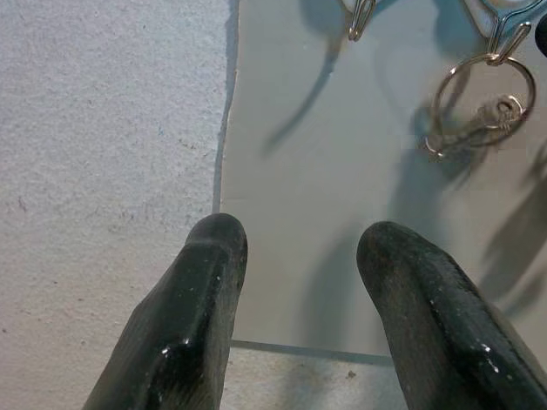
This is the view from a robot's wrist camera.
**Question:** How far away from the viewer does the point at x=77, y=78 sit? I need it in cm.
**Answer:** around 16.6 cm

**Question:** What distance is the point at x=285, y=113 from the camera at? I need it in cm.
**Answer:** around 16.7 cm

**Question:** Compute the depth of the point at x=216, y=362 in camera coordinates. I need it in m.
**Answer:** around 0.069 m

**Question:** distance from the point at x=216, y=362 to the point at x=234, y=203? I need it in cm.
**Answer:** around 11.8 cm

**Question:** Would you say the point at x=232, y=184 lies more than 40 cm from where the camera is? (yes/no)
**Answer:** no

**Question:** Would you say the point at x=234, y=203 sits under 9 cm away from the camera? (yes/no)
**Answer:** no

